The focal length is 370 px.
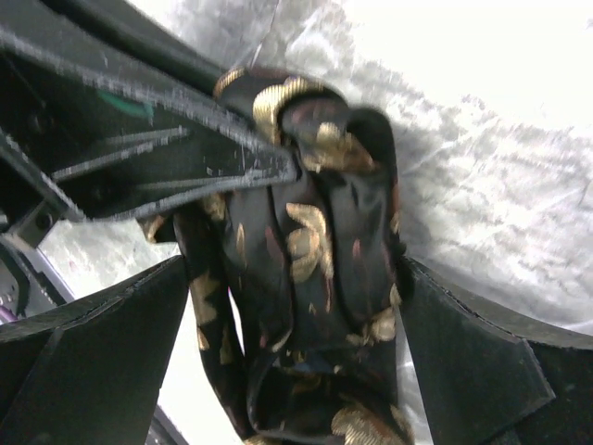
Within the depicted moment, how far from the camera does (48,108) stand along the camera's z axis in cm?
11.5

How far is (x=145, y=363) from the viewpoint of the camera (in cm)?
11.0

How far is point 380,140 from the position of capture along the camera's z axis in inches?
4.36

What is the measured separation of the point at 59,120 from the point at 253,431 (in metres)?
0.13

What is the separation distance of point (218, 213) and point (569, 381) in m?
0.12

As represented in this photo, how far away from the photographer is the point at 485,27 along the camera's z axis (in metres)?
0.12

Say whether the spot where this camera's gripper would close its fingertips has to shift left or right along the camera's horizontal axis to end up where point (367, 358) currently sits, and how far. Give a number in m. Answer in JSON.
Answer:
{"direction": "right", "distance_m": 0.030}

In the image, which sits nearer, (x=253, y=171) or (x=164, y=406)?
(x=253, y=171)

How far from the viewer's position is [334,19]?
0.14m

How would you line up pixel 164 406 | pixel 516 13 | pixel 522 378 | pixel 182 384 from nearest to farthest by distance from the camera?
pixel 522 378
pixel 516 13
pixel 182 384
pixel 164 406

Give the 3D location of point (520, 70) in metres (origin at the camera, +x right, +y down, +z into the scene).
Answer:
(0.069, -0.047, 0.114)

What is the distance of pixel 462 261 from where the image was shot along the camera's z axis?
0.451 ft

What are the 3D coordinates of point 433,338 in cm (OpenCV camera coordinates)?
(3.9, 3.5, 10.8)

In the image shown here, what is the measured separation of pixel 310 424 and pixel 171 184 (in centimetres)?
10.3

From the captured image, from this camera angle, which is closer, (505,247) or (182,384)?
(505,247)

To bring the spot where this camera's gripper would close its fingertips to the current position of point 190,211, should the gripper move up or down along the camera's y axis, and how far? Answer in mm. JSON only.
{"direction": "up", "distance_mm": 22}

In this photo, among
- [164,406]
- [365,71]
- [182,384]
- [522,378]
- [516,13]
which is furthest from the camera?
[164,406]

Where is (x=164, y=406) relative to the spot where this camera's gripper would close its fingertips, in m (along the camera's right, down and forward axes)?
(-0.105, 0.129, 0.137)

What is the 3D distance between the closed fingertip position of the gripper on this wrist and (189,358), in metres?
0.15

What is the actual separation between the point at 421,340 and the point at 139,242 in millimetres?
200

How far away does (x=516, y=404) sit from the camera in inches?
2.57

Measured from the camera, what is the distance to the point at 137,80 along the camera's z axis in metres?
0.10

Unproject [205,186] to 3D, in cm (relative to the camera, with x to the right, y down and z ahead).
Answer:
(-3.5, -1.2, 13.0)

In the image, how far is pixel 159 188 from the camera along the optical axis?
13.4cm

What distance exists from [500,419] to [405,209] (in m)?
0.09

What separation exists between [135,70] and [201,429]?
0.26 meters

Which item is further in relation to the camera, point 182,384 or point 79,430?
point 182,384
